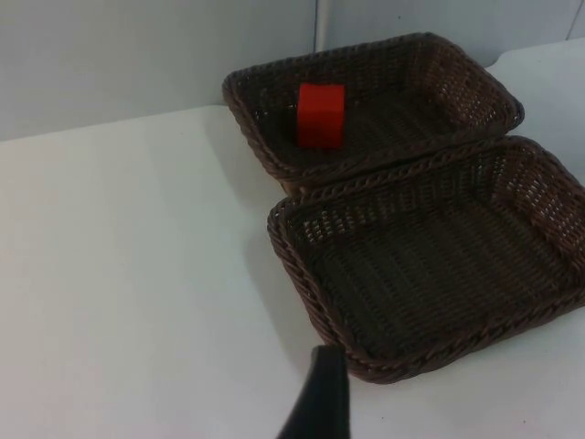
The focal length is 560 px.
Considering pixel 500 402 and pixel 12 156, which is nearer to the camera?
pixel 500 402

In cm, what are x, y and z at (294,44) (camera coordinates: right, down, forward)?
(-0.2, -22.3, 67.8)

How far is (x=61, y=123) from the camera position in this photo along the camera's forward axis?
2.135 ft

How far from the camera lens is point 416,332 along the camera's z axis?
0.477 m

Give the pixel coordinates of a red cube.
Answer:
(322, 114)

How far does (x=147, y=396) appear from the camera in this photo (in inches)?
17.64

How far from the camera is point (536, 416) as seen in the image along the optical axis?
0.446m

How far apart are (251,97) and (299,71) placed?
0.207 feet

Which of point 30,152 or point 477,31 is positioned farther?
point 477,31

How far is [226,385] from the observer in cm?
45.6

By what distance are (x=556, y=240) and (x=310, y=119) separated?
10.70 inches

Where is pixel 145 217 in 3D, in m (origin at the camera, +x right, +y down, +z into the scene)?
(-0.154, -0.013, 0.575)

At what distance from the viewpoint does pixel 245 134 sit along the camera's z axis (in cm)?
56.3

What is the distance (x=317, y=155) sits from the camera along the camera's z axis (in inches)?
24.40

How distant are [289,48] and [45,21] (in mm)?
268

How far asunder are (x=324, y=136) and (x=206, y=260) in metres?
0.188

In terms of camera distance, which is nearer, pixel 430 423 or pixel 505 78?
pixel 430 423

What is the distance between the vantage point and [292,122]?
2.154 feet
